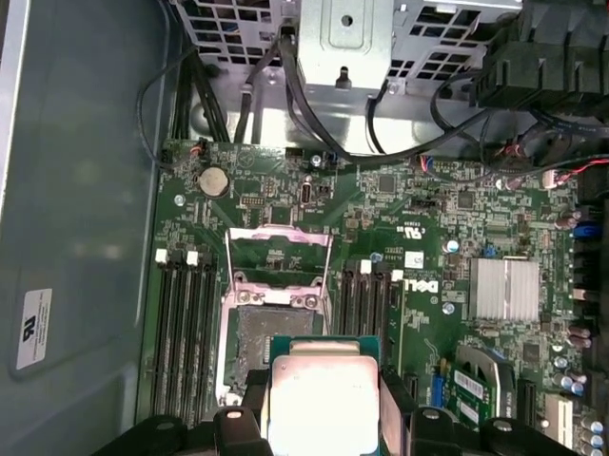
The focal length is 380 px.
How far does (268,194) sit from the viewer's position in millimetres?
269

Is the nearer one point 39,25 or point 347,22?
point 39,25

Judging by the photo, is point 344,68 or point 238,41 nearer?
point 344,68

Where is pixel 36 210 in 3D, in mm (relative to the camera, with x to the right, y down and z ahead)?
(-103, -8, 145)

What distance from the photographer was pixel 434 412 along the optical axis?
0.109m

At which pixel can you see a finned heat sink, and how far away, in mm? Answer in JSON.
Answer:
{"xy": [505, 286], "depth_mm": 257}

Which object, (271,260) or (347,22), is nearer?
(347,22)

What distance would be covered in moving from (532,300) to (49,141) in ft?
0.957

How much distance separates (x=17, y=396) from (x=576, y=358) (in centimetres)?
32.7

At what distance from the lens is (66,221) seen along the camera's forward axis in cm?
16.6

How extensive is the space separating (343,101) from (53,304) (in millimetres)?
231

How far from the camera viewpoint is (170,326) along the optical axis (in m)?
0.258

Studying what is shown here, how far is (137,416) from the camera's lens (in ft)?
0.831

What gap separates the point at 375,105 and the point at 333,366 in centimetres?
20.2

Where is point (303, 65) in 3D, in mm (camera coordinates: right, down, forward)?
(0, -86, 193)

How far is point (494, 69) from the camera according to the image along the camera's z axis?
205mm

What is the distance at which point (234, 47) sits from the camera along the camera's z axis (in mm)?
259

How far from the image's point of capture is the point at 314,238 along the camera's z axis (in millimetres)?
217

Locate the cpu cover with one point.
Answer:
[278,234]
